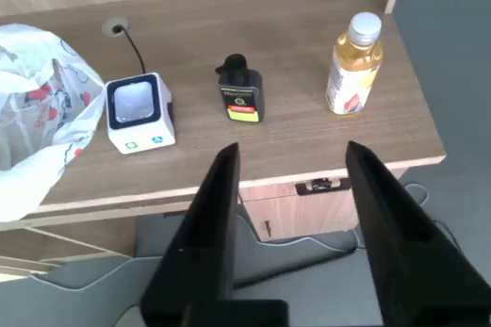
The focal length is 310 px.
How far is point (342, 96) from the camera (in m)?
0.490
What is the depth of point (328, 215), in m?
0.809
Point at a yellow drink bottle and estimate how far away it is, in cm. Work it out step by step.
Pixel: (353, 64)
Edge pixels: (332, 59), (379, 68)
Apparent size = sqrt((379 - 332)^2 + (68 - 59)^2) = 48 px
True size: about 6.9 cm
Distance = focal length * true size / apparent size = 310 * 6.9 / 48 = 44.6 cm
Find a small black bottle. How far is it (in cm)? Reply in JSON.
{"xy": [238, 90], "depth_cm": 46.1}
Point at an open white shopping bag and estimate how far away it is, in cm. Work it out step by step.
Pixel: (18, 104)
Edge pixels: (35, 28), (35, 208)
Apparent size = 208 - 28 = 180 px
True size: about 31.1 cm
Distance = focal length * true size / apparent size = 310 * 31.1 / 180 = 53.6 cm
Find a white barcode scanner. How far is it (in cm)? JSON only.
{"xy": [139, 112], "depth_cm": 50.5}
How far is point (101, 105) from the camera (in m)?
0.522
